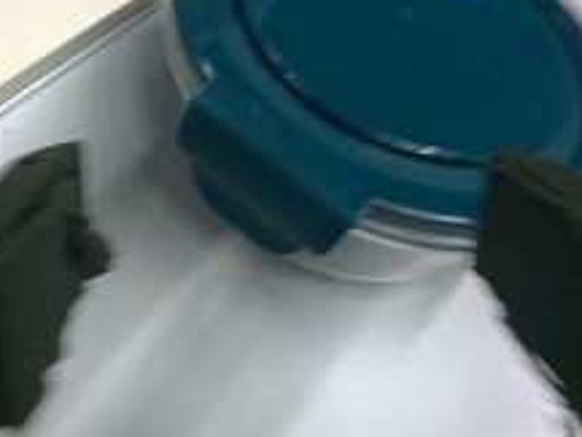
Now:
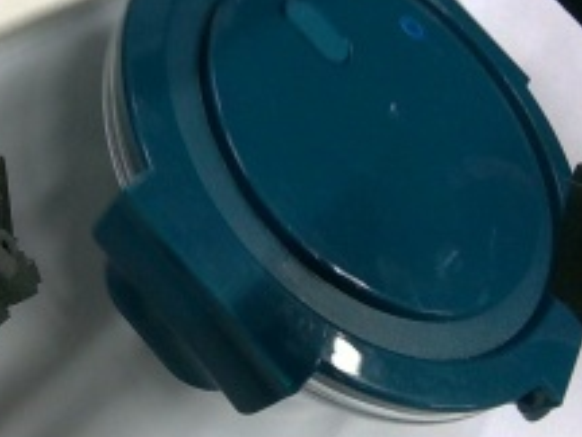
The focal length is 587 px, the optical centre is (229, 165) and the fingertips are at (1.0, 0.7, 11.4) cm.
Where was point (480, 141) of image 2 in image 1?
[497, 28]
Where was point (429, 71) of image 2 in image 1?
out of view
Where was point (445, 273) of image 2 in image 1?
[485, 131]
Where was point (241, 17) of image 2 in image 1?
out of view
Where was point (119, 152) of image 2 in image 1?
[186, 81]
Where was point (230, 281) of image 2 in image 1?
[287, 149]
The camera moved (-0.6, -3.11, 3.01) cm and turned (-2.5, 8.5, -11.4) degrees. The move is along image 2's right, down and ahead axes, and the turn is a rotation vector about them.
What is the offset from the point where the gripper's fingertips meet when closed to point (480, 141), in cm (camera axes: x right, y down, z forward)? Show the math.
Same point in image 1: (497, 28)
Lens distortion: small
Without the rotation = (497, 28) rotated by (2.5, -8.5, 11.4) degrees = (423, 54)
Parallax in y = 54 − 141 = -87 px
Pixels from centre = 54 − 165 = -111 px
Depth = (focal length × move down − pixels from centre × move ahead) / parallax = (587 × (-3.11) − (-111) × 3.01) / (-87) = (-1825.57 − (-334.11)) / (-87) = -1491.46 / (-87) = 17.1 cm
Right of the camera = (x − centre x) × depth / focal length = (480 − 229) × 17.1 / 587 = 7.3 cm
Down from the camera = (y − centre y) × depth / focal length = (141 − 165) × 17.1 / 587 = -0.7 cm
Offset = (right, down, depth) − fingertips = (7.3, -0.7, 17.1) − (1.0, 0.7, 11.4) = (6.3, -1.4, 5.7) cm
Is that point where the fingertips would close? no
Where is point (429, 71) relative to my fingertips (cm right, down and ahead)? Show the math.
Same point in image 1: out of view, so can't triangulate
Depth by eye ≈ 17.3 cm
Right of the camera = (x − centre x) × depth / focal length = (429 − 229) × 17.3 / 587 = 5.9 cm
Down from the camera = (y − centre y) × depth / focal length = (71 − 165) × 17.3 / 587 = -2.8 cm
Offset = (right, down, depth) − fingertips = (5.9, -2.8, 17.3) − (1.0, 0.7, 11.4) = (4.9, -3.5, 5.9) cm
Is that point where the fingertips would close? no
